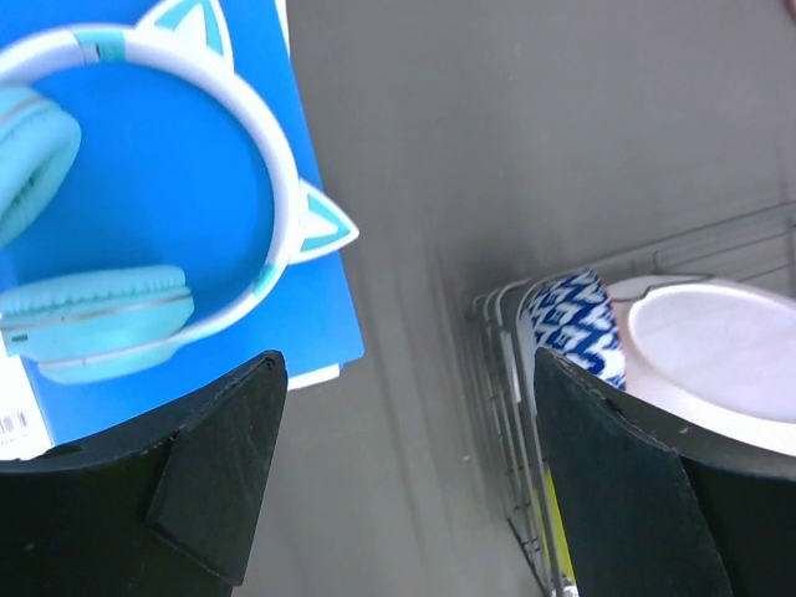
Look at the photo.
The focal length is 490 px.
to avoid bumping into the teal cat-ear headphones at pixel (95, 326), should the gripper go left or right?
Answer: right
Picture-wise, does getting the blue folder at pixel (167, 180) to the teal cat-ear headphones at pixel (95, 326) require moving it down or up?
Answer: down
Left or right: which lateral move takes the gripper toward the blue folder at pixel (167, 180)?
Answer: left
